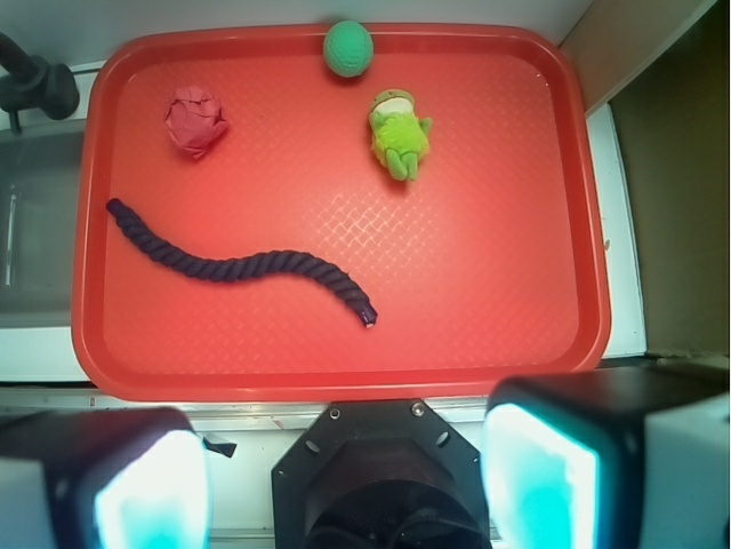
how wide the red tray at <571, 172> is?
a: 0.529 meters
b: 0.123 meters
c: 0.256 meters
-> c
Sanity check: how long is the red tray at <571, 172> really?
a: 0.408 meters
b: 0.814 meters
-> a
What's the distance from my viewpoint to the red tray at <571, 172>?
a: 0.516 meters
b: 0.295 meters
-> b
